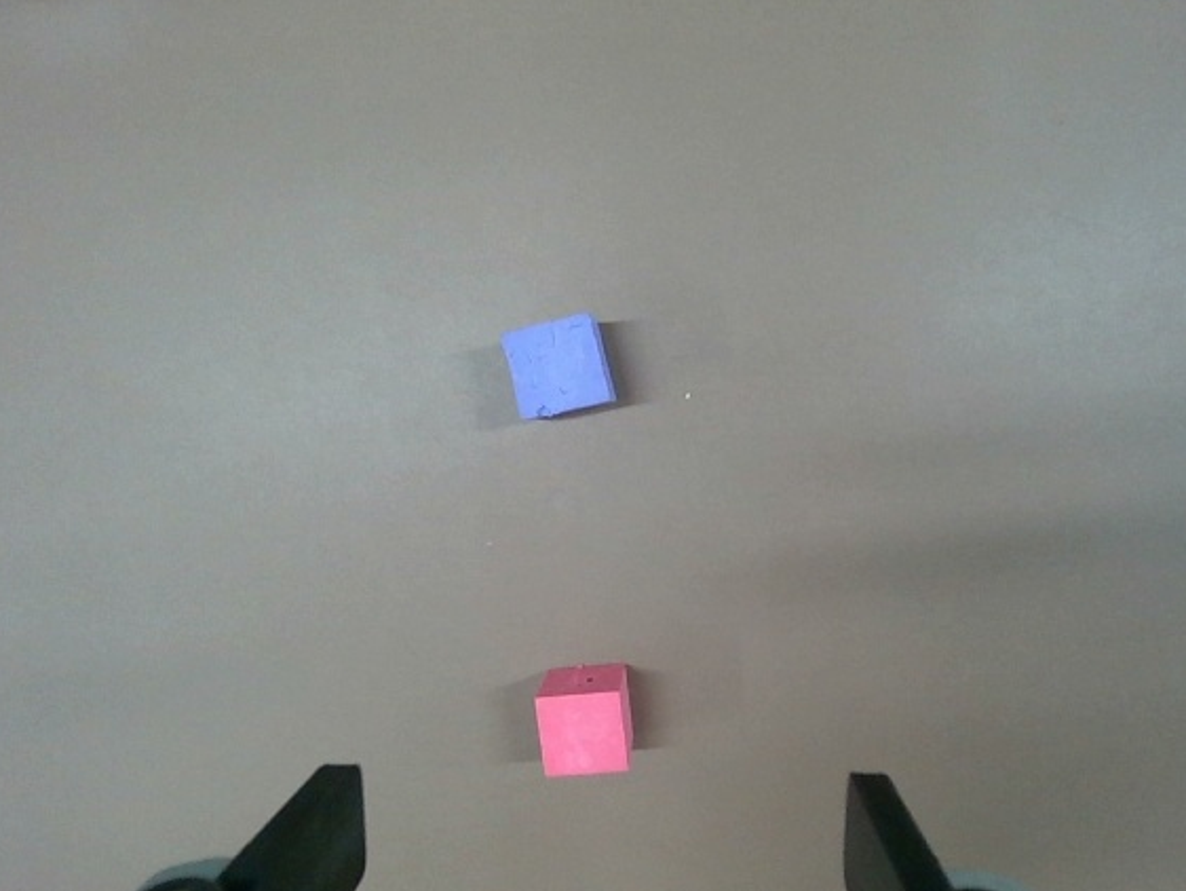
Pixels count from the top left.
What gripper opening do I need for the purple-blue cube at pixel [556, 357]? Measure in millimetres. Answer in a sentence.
To fit around the purple-blue cube at pixel [556, 357], the fingers should spread 63 millimetres.
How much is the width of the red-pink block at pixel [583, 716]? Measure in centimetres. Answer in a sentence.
The width across the red-pink block at pixel [583, 716] works out to 6.4 centimetres.
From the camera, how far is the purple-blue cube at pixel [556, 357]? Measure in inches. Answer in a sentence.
The purple-blue cube at pixel [556, 357] is at a depth of 21.4 inches.
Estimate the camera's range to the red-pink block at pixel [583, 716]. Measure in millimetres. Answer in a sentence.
The distance between the lens and the red-pink block at pixel [583, 716] is 574 millimetres.
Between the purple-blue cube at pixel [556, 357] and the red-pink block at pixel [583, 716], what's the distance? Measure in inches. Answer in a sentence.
Measured in 3D, the distance from the purple-blue cube at pixel [556, 357] to the red-pink block at pixel [583, 716] is 9.8 inches.
